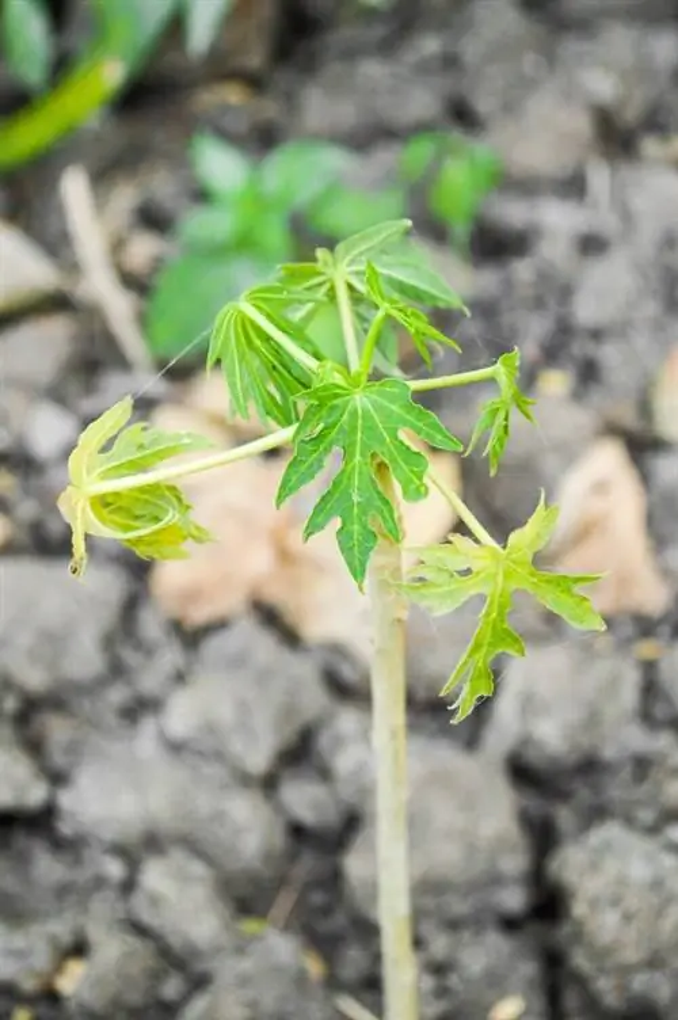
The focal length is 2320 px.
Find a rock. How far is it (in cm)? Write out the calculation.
Pixel: (172, 807)
Edges: (75, 769), (284, 851)
Size in pixels = √((284 - 75)² + (851 - 769)²) = 225 px
Physical size ≈ 5.6 cm
Distance = focal length × physical size / size in pixels = 2320 × 5.6 / 225 = 57.7 cm
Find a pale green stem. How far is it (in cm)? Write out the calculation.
Pixel: (191, 465)
Edges: (86, 493), (292, 436)
Size in pixels = √((292 - 86)² + (493 - 436)²) = 214 px
Physical size ≈ 3.7 cm
Distance = focal length × physical size / size in pixels = 2320 × 3.7 / 214 = 40.1 cm
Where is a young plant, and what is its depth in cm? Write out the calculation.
Pixel: (353, 497)
Edges: (282, 269), (418, 1012)
Size in pixels = √((418 - 282)² + (1012 - 269)²) = 755 px
Physical size ≈ 13.4 cm
Distance = focal length × physical size / size in pixels = 2320 × 13.4 / 755 = 41.2 cm
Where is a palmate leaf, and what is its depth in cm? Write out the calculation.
Pixel: (496, 587)
Edges: (442, 693), (556, 509)
Size in pixels = √((556 - 442)² + (693 - 509)²) = 216 px
Physical size ≈ 3.8 cm
Distance = focal length × physical size / size in pixels = 2320 × 3.8 / 216 = 40.8 cm
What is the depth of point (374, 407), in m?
0.395
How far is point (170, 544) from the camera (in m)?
0.428
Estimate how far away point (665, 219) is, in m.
0.788
